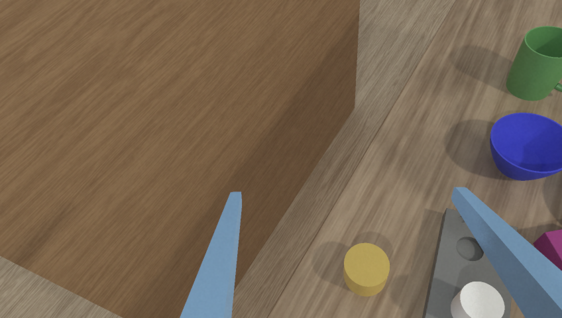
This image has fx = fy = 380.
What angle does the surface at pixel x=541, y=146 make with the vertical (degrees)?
approx. 26 degrees

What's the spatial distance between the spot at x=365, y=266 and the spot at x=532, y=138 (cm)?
approx. 30.7 cm

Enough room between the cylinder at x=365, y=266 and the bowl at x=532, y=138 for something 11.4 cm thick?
yes

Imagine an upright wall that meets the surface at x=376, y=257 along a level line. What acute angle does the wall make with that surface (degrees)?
approx. 90 degrees

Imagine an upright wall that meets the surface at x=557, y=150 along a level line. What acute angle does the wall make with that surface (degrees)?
approx. 22 degrees

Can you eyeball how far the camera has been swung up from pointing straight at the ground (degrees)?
approx. 36 degrees

